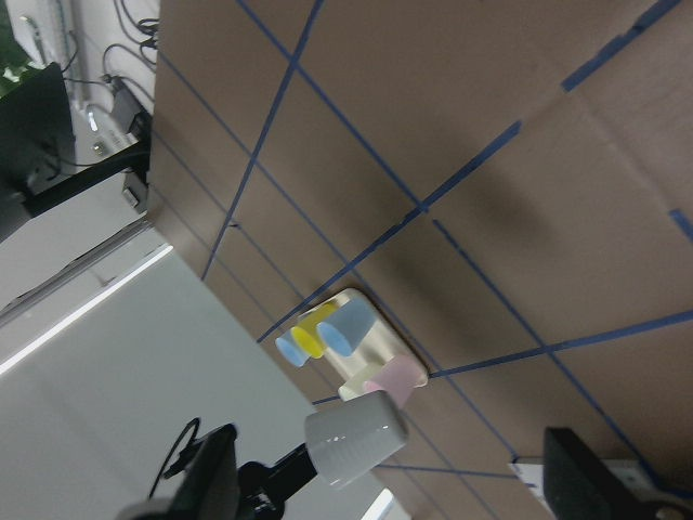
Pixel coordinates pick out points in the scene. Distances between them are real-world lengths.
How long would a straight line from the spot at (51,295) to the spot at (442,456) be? about 1050 millimeters
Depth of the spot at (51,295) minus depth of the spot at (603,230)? about 830 millimeters
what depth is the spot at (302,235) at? about 874 millimeters
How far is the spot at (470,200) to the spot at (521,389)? about 318 millimeters
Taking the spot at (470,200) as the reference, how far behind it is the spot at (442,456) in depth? about 496 millimeters
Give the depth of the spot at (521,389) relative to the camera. about 722 millimeters
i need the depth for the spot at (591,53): about 386 millimeters
